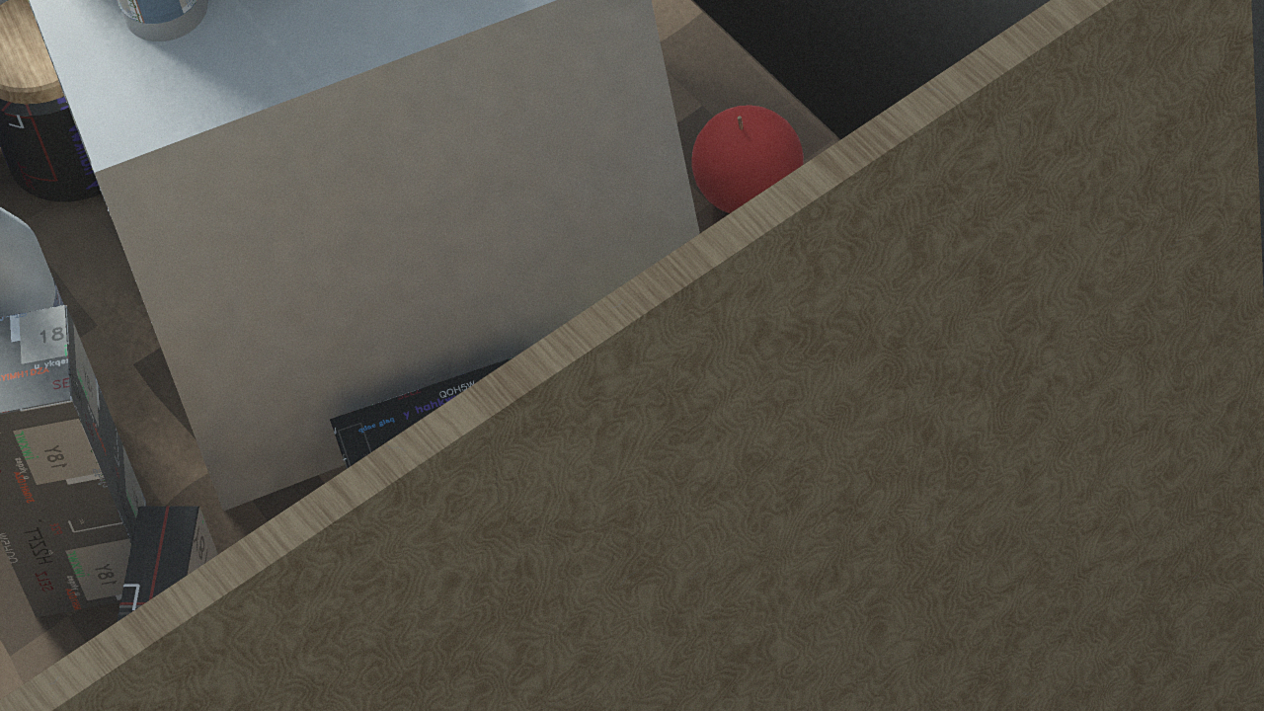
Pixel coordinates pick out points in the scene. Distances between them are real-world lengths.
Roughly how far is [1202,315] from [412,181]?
0.449m

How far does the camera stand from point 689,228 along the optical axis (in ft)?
8.304

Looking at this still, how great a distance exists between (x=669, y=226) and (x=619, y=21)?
0.184 m

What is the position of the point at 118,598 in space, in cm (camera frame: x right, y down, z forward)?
(-29.9, 14.2, 254.2)

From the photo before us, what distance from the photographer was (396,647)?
2011mm

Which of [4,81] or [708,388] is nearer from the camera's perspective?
[708,388]

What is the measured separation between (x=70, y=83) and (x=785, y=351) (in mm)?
507

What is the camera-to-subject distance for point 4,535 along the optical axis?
97.61 inches

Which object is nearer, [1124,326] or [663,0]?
[1124,326]

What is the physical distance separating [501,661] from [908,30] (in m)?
1.341

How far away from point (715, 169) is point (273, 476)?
0.321 m

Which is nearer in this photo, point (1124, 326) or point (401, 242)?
point (1124, 326)

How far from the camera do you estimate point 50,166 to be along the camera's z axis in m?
2.698

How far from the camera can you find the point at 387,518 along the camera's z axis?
1943 mm

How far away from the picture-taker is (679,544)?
2103 mm

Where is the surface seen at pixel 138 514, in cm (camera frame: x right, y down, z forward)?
(-27.9, 9.0, 246.7)

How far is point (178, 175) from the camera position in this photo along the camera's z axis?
234.5cm

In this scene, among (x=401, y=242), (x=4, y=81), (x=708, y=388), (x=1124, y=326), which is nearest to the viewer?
(x=708, y=388)

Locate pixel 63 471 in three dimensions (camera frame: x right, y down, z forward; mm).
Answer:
(-318, 65, 2439)

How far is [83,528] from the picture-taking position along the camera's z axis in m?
2.484

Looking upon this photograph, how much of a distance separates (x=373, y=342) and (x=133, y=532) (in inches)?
6.96

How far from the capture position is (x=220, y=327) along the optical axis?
8.038 ft

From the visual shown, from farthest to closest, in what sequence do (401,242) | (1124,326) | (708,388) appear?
1. (401,242)
2. (1124,326)
3. (708,388)
